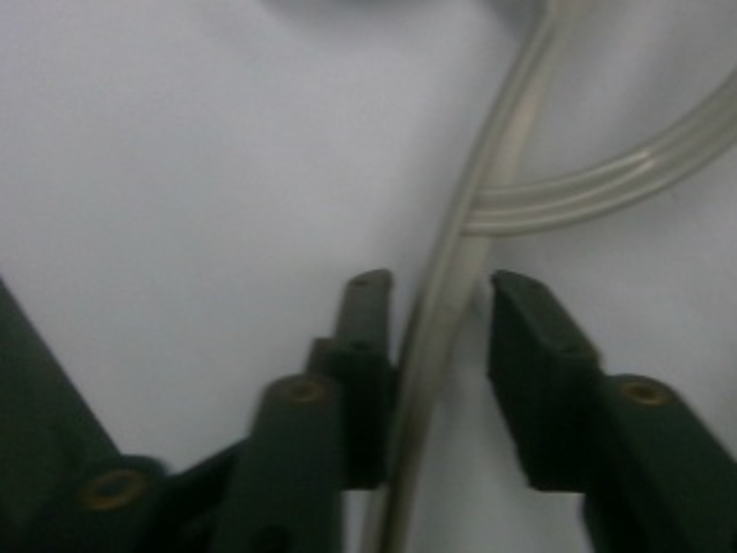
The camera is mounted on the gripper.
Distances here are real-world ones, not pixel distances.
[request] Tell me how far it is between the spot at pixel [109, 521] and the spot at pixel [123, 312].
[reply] 0.082 m
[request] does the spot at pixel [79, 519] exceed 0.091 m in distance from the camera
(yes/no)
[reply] No
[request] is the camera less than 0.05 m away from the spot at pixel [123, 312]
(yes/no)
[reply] No
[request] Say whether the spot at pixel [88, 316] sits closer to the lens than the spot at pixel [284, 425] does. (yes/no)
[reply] No
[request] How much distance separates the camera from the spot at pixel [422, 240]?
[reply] 0.118 m
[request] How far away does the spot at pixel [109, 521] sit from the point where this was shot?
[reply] 0.052 m
